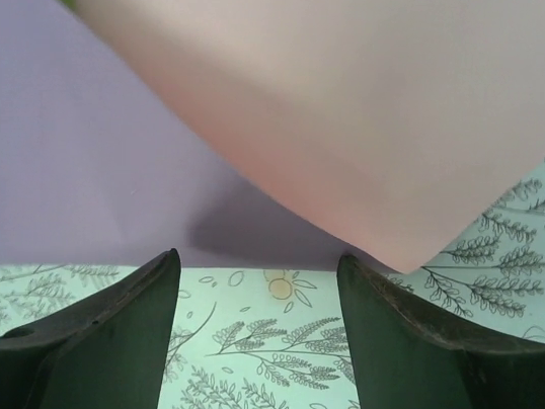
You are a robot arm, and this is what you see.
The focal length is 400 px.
does point (215, 345) sit closer to the lens than point (377, 394) does
Yes or no?
Answer: no
Which is farther from the spot the photo was taken from, point (77, 223) or point (441, 185)?
Answer: It would be point (77, 223).
Tell me how far into the scene point (102, 152) sits, measured from the camera. In inches, please.
Answer: Approximately 7.5 in.
